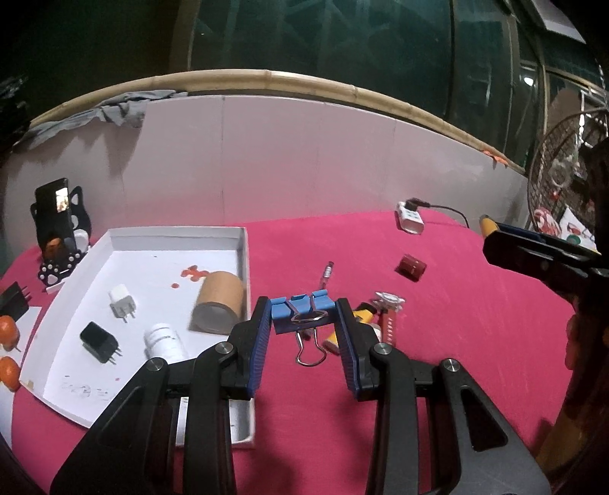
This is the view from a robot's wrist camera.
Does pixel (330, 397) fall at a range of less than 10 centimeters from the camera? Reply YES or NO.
NO

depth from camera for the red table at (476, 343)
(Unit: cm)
23.1 centimeters

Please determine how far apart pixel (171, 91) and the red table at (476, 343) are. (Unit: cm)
62.2 centimeters

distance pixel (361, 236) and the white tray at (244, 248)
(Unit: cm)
24.2 centimeters

